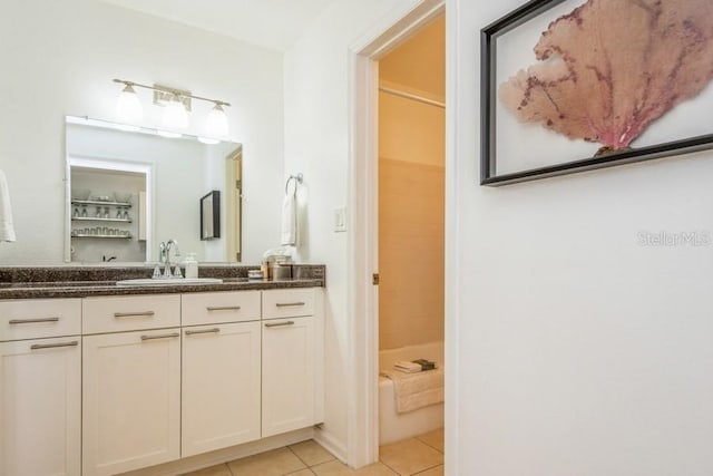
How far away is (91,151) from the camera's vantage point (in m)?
2.26

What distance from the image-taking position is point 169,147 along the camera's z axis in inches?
98.0

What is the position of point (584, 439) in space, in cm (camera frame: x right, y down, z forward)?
(60, 53, 107)

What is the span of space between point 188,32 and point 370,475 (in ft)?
8.88

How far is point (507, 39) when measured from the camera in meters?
1.26

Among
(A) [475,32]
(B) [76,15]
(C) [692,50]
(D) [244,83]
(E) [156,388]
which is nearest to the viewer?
(C) [692,50]

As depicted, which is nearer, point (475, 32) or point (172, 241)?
point (475, 32)

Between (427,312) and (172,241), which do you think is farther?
(427,312)

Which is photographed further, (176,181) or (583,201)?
(176,181)

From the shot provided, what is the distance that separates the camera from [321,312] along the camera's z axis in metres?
2.28

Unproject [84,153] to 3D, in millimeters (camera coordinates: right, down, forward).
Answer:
(-1489, -463, 2234)

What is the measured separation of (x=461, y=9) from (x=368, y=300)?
131 cm

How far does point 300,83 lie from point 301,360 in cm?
171

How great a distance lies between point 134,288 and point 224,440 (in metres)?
0.84

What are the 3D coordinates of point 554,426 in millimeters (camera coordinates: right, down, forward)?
(553, 527, 1144)

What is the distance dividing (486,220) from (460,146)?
0.95 feet

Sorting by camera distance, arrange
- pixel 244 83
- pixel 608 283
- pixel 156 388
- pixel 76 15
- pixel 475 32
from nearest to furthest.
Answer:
1. pixel 608 283
2. pixel 475 32
3. pixel 156 388
4. pixel 76 15
5. pixel 244 83

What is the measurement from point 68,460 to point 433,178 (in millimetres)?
2642

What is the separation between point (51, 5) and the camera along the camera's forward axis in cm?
217

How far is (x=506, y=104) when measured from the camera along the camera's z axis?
49.8 inches

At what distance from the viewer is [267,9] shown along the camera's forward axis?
2344mm

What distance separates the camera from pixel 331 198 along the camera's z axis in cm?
223

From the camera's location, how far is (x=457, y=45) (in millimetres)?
1459
